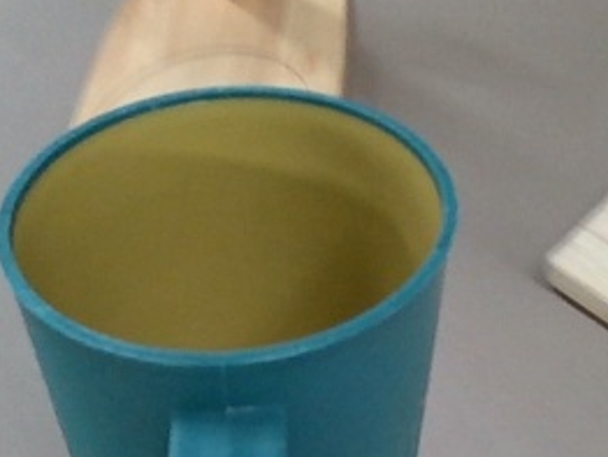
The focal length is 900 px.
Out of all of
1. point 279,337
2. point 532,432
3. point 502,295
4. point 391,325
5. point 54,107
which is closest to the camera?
point 391,325

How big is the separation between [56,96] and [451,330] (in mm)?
264

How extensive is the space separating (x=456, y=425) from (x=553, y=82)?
0.176m

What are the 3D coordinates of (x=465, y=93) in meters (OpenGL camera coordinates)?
(0.075, 0.062, -0.432)

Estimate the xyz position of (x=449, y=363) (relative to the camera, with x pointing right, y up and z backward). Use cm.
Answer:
(5.7, -5.3, -34.9)

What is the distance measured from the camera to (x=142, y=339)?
20.5 cm

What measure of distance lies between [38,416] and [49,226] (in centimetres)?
22.7

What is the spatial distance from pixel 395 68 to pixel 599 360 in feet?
0.606

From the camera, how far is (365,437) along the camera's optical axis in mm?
151

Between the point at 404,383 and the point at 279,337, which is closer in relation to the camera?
the point at 404,383

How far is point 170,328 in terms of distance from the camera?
0.210 metres

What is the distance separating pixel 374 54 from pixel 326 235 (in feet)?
0.907

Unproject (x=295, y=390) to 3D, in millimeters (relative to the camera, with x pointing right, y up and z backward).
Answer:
(-1, -25, -136)

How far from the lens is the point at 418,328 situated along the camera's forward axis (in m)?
0.149

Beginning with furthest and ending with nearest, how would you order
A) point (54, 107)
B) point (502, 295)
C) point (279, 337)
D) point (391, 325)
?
1. point (54, 107)
2. point (502, 295)
3. point (279, 337)
4. point (391, 325)

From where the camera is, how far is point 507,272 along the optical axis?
0.368 meters

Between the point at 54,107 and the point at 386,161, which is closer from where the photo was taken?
the point at 386,161

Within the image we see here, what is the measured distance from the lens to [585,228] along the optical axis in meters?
0.351

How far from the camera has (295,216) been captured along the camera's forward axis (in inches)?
7.92

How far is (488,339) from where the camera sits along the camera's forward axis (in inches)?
13.82

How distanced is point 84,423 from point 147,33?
373 mm

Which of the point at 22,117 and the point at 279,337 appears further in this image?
the point at 22,117

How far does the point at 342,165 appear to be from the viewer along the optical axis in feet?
0.622
